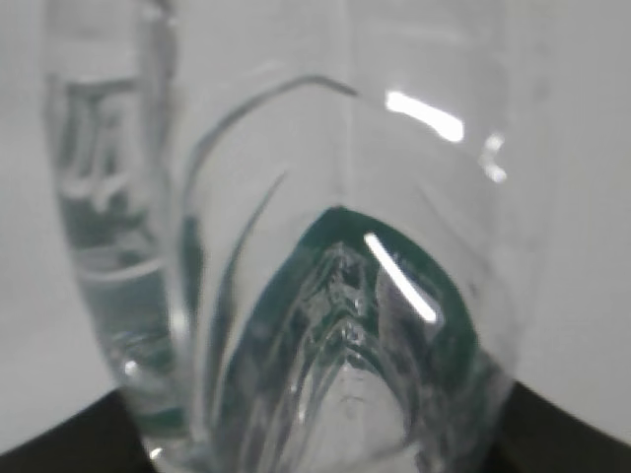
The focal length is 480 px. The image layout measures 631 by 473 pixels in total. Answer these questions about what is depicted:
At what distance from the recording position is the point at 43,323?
0.880ft

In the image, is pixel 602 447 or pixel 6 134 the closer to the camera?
pixel 602 447

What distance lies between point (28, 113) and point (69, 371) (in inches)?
5.93

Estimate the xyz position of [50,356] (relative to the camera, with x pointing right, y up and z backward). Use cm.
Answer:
(-15.0, -7.8, -27.5)

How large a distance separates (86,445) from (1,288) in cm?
21.5

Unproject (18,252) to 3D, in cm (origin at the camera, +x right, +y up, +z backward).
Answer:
(-15.1, -1.7, -24.7)

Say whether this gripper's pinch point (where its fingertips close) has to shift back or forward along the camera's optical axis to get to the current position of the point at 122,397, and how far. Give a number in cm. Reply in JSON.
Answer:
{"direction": "back", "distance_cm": 4.3}

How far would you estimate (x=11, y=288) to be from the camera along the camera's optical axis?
0.24 meters

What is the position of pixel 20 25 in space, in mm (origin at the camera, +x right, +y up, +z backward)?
(-142, 92, -232)

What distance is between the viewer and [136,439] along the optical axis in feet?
0.21

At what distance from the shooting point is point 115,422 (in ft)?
0.23

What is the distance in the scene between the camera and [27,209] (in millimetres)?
249

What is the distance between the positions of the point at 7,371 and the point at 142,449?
0.762 feet

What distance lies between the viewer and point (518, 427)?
0.07 meters

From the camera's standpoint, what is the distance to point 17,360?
25.2 centimetres

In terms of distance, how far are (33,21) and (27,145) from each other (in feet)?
0.20

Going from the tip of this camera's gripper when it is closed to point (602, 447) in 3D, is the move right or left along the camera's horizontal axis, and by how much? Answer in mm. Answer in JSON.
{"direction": "right", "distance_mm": 38}

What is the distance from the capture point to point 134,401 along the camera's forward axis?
0.08 meters

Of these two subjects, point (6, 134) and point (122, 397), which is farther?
point (6, 134)

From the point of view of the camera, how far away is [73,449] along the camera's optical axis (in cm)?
6.3

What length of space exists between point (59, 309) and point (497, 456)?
277mm

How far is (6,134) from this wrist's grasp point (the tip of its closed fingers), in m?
0.20

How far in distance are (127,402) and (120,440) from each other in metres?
0.01
